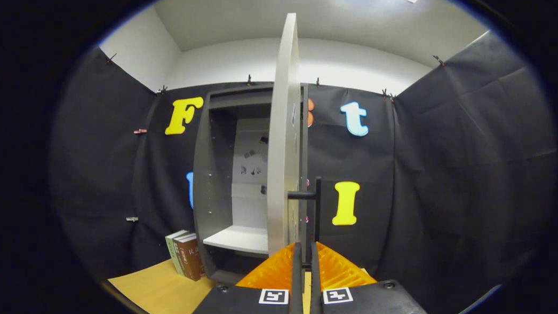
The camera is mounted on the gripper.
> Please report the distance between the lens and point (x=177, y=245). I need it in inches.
18.7 inches from the camera.
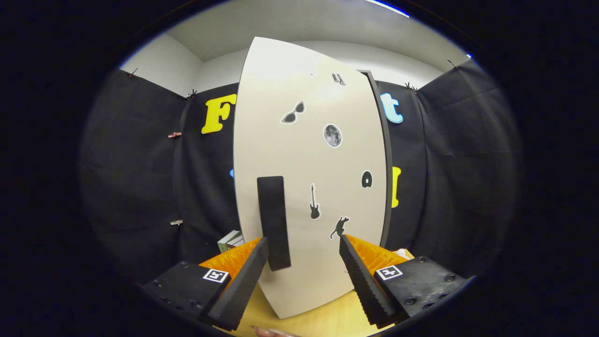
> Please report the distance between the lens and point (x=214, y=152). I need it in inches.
36.1 inches from the camera.
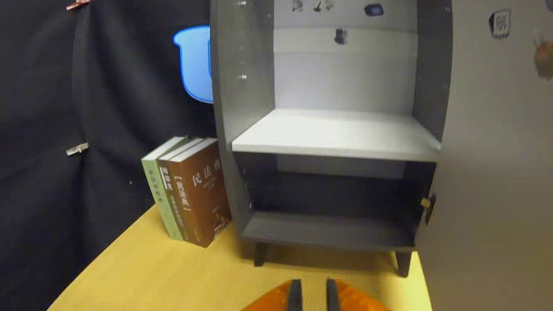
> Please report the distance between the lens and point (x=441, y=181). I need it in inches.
11.6 inches from the camera.
